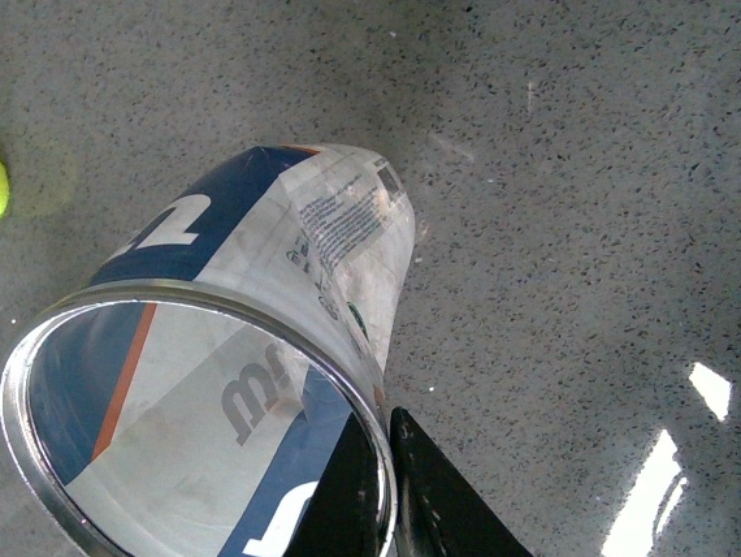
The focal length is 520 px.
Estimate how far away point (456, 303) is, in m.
0.294
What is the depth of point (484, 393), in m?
0.309
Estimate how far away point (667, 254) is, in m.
0.252
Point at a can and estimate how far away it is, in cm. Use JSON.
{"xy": [178, 400], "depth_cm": 13.3}
